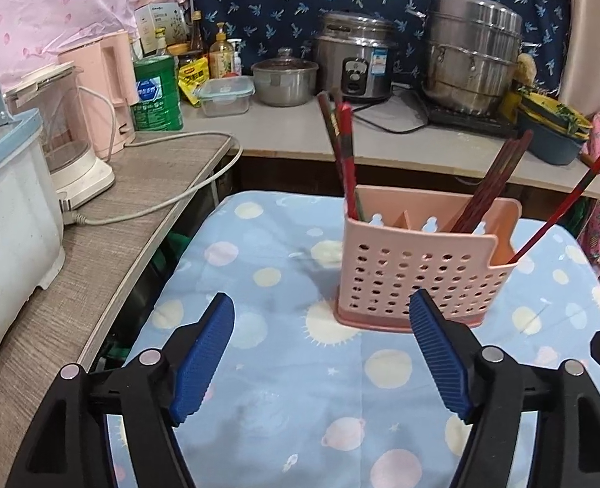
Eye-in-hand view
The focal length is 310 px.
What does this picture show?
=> A black two-fingered gripper reaches over a table with a light blue patterned cloth and a pink holder of chopsticks, with cookware, bottles and appliances on the counters around it.
How far do you reckon the pink perforated utensil holder located at (423, 273) is from the white appliance located at (66, 144)? Tell me briefly.
=> Looks like 63.3 centimetres.
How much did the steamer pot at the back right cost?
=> The photo doesn't show its price, so I can't tell.
dist the small lidded pot located at (284, 80) to the rice cooker located at (354, 55)? Answer in a sentence.
=> It's about 19.7 centimetres.
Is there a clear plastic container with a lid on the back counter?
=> Yes, there is.
